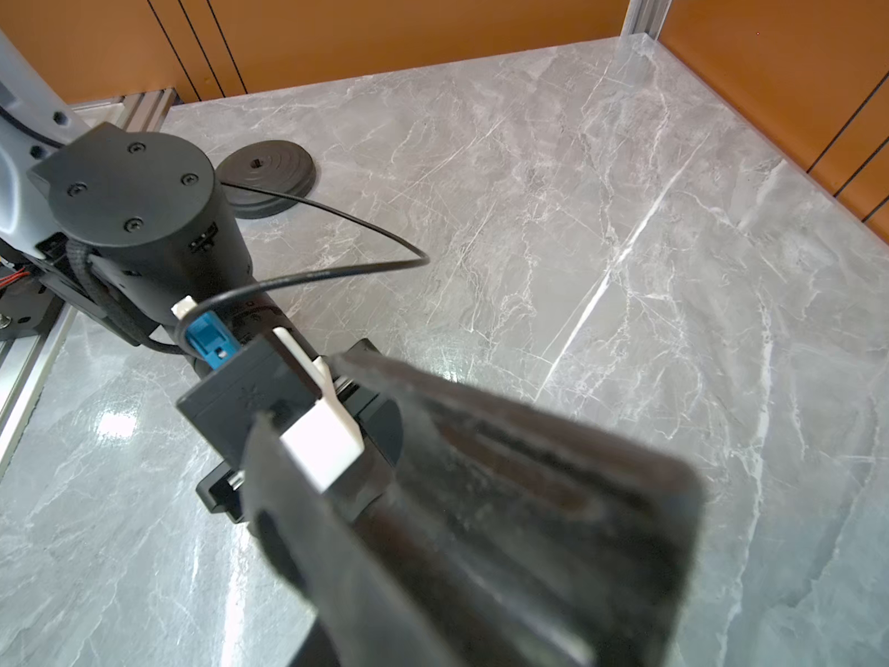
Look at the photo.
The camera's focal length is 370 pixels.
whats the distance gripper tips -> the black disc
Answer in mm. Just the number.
412
